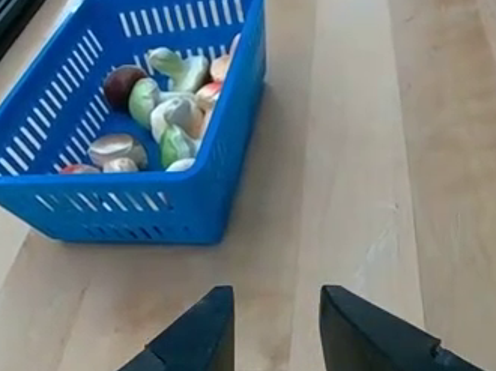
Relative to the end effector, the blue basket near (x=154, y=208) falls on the left.
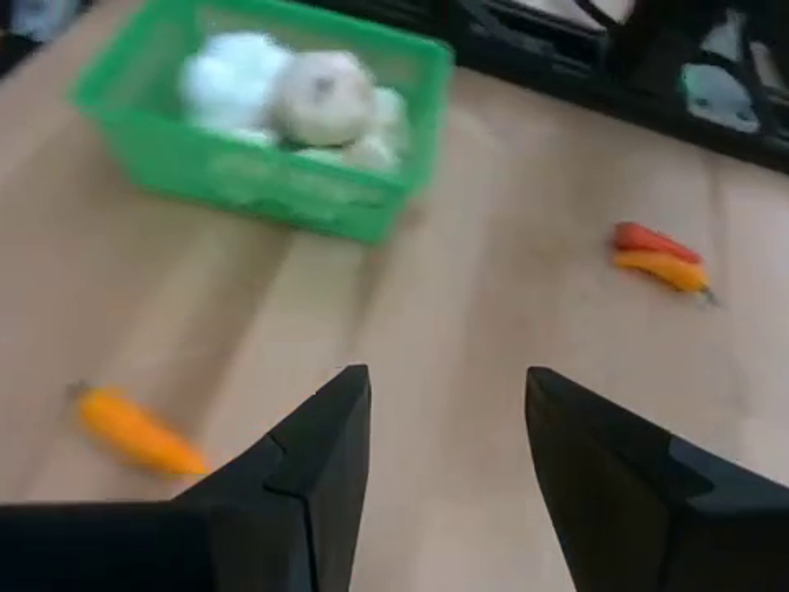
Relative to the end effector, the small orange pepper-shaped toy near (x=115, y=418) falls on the left.
